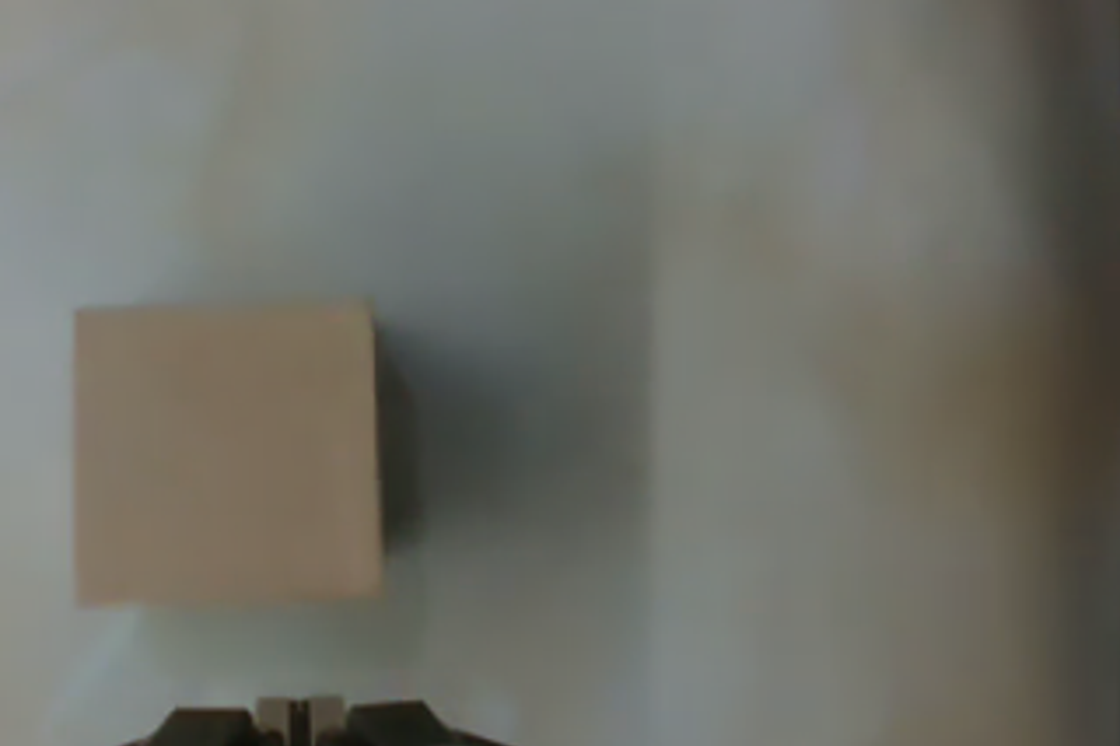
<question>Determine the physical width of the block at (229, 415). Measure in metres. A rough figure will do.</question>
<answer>0.06</answer>
